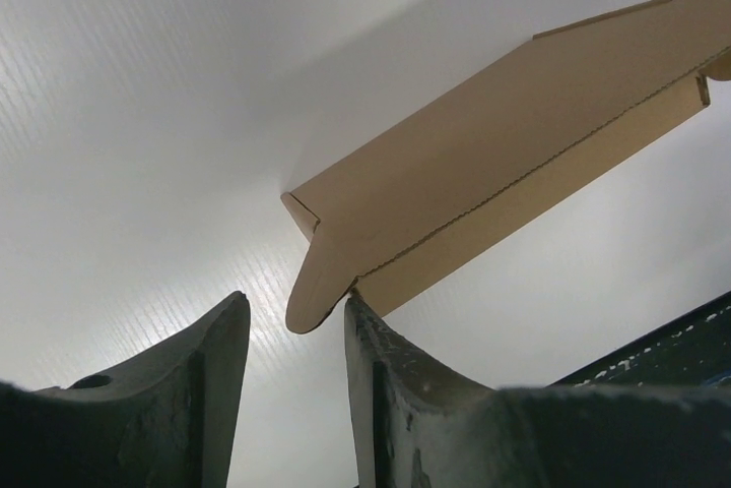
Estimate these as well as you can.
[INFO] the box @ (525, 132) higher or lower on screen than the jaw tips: higher
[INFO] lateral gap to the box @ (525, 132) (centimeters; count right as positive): 8.4
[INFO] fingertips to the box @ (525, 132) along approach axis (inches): 2.1
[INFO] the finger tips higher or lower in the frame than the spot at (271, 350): higher
